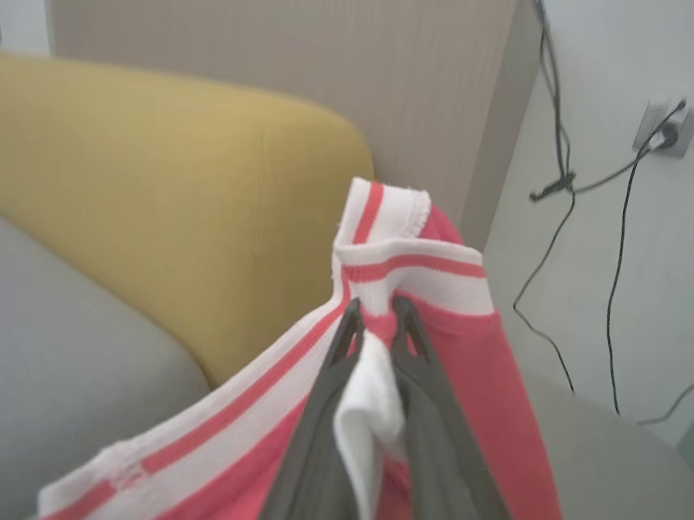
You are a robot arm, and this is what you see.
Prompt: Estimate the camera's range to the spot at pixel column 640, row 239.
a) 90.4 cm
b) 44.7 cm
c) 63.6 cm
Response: c

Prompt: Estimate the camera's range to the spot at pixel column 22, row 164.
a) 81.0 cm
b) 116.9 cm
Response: a

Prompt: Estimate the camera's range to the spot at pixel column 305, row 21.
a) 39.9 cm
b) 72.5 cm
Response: b

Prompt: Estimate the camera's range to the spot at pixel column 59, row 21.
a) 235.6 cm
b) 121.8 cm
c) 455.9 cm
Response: b

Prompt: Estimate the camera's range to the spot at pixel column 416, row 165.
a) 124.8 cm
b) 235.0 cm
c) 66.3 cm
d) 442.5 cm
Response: c

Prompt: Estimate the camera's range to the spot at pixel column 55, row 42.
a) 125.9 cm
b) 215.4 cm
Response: a

